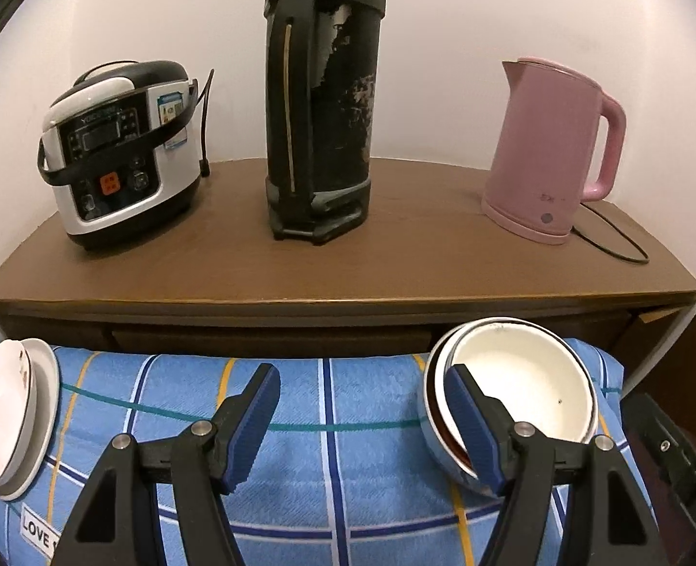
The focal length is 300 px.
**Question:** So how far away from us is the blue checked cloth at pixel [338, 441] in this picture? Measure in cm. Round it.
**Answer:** 18

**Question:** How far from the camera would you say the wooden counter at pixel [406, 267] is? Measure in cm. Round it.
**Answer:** 26

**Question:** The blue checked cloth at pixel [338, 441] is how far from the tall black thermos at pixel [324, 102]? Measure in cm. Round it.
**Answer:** 26

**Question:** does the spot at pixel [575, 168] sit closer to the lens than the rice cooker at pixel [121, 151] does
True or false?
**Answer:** False

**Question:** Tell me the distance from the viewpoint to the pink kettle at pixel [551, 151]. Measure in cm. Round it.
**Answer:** 27

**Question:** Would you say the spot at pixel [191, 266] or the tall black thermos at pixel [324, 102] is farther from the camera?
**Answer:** spot at pixel [191, 266]

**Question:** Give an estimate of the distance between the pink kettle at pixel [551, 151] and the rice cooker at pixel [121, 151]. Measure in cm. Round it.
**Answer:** 47

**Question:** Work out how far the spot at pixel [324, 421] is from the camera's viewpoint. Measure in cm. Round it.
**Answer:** 19

